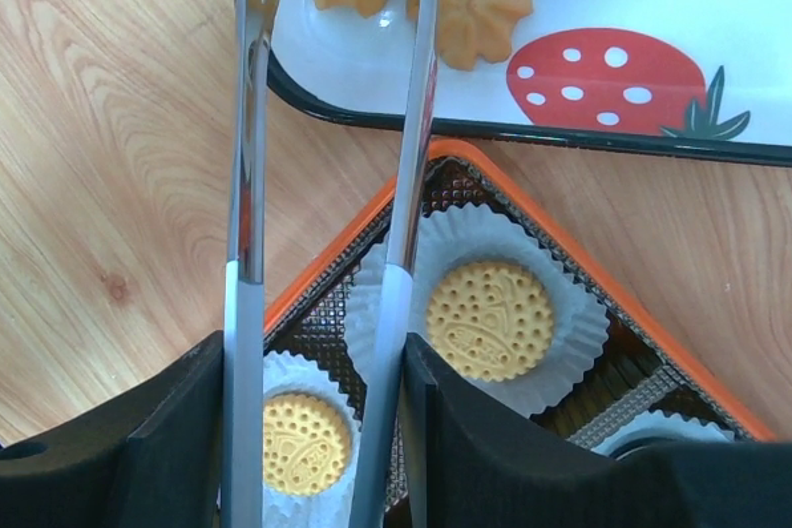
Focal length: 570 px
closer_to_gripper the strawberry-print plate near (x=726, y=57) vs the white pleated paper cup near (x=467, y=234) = The white pleated paper cup
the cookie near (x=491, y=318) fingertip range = 9.4 cm
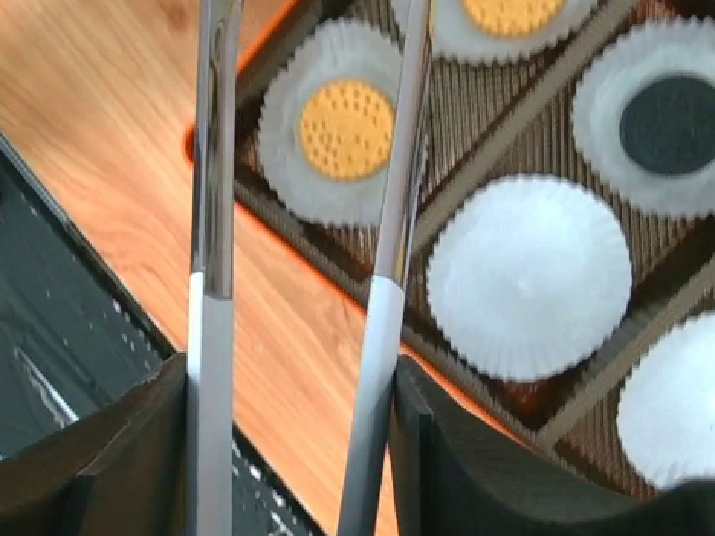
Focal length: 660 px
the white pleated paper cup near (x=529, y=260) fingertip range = 19.5 cm
